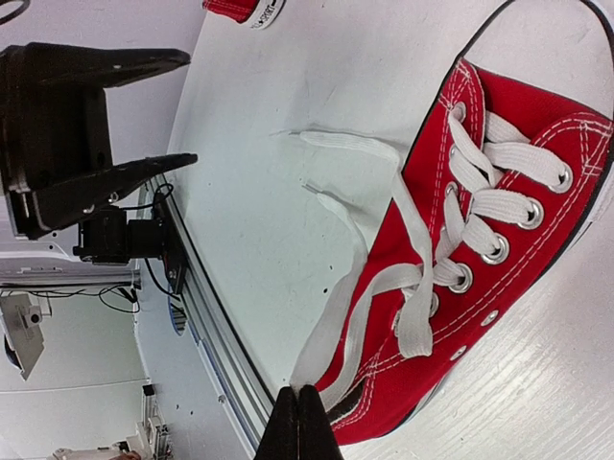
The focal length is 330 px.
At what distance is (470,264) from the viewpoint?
0.10m

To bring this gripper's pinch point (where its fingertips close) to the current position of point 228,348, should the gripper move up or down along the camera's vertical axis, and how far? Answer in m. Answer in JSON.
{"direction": "down", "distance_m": 0.077}

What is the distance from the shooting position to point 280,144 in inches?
11.06

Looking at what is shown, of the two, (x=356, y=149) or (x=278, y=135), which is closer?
(x=356, y=149)

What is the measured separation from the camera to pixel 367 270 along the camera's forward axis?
0.16 meters

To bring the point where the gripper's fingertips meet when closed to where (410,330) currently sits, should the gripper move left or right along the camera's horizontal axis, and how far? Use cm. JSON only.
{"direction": "right", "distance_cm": 3.5}

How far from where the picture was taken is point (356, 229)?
20.9 centimetres

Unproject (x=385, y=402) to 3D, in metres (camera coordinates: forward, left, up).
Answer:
(0.118, -0.034, -0.069)

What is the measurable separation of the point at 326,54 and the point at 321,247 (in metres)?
0.15

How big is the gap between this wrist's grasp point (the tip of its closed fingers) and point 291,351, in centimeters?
18.2

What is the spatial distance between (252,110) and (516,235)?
288 mm

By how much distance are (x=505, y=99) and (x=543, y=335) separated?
10.4cm

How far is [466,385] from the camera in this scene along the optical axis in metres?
0.15

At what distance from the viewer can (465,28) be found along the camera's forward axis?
5.58 inches

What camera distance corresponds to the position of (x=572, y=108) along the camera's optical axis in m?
0.07

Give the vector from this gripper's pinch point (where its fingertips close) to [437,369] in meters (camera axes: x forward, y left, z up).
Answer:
(0.018, -0.051, -0.002)

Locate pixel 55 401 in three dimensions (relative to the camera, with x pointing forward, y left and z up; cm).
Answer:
(124.2, 128.5, -89.2)

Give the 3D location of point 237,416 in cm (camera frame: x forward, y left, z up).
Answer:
(32.7, 7.1, -20.8)

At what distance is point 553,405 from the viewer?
4.22 inches

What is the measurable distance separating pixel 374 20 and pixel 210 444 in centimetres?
54.1

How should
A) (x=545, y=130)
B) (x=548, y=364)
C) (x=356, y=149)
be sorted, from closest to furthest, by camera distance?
(x=545, y=130) → (x=548, y=364) → (x=356, y=149)

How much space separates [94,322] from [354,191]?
174.5 cm

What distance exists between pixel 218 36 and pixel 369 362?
463 millimetres

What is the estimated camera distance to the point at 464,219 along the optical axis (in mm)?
111

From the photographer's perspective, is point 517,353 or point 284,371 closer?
point 517,353

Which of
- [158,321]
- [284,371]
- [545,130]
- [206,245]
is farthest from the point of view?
[158,321]

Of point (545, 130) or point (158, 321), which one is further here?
point (158, 321)
